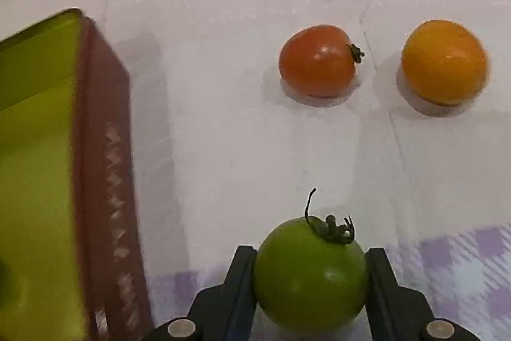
If sunlight bounced off a mirror at the red tomato located at x=318, y=60 and landed on the orange located at x=443, y=61, which way in the frame would the reflected light travel, left or right?
right
Which side edge of the frame is the orange located at x=443, y=61 farthest from: right or left?
left
Does reaching the green tomato located at x=312, y=283 with the camera take a longer move than reaching the red tomato located at x=318, y=60?
no
If a second camera were placed far out along the first camera's view direction, facing back at it, which object would it see as more distant, the green tomato located at x=312, y=283 or the orange located at x=443, y=61?
the green tomato
If you scatter-plot the objects' pixel coordinates on matplotlib's default y-up axes without inverting them, which of the red tomato located at x=318, y=60 or the green tomato located at x=312, y=283 is plotted higher?
the green tomato
